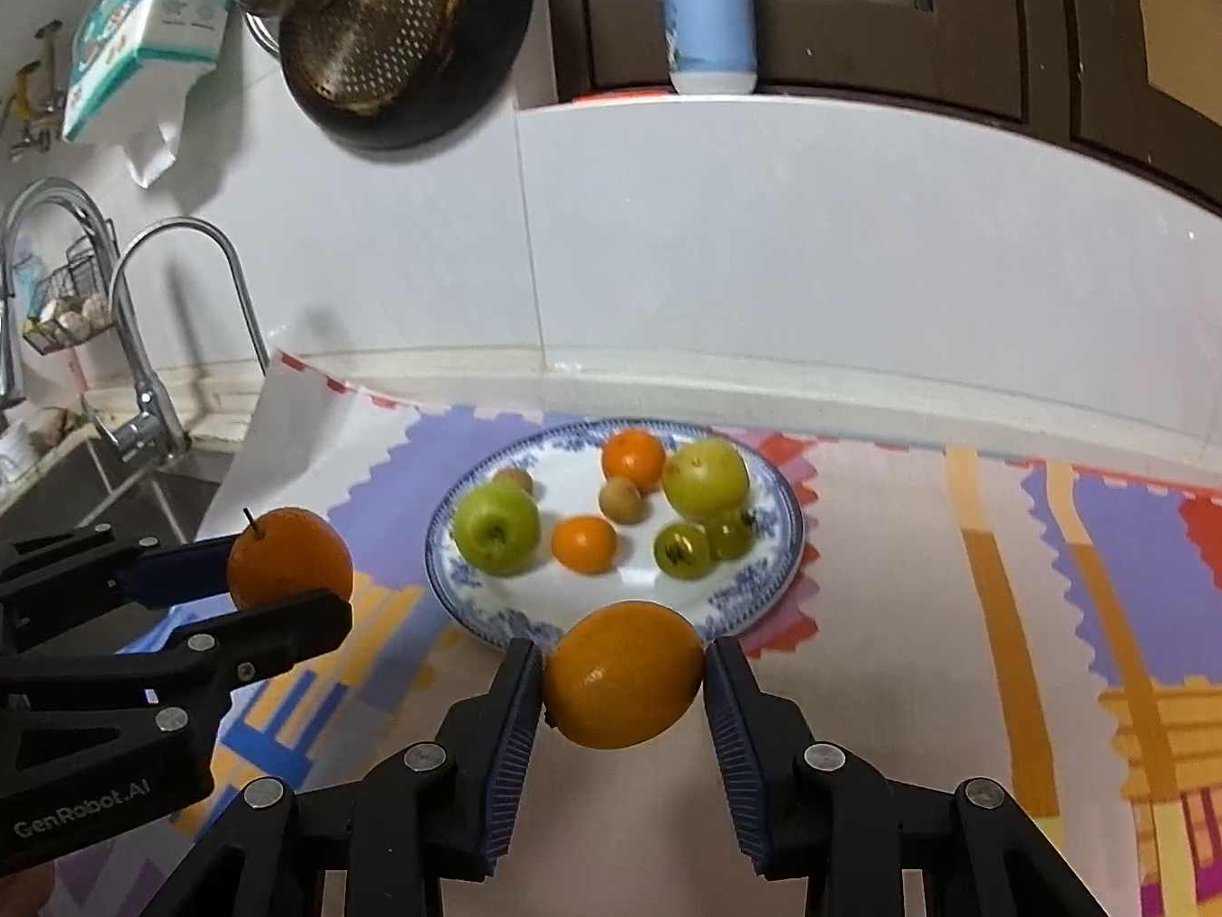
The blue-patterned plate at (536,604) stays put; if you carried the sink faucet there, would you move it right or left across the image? Right
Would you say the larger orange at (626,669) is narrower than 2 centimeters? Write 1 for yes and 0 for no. 0
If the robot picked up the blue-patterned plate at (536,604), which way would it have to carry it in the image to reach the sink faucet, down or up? Up
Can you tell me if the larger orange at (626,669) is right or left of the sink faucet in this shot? Right
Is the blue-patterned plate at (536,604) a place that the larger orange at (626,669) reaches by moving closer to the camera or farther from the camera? Farther
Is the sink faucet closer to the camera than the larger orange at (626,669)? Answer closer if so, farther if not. Farther
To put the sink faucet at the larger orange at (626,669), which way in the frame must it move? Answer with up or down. Down
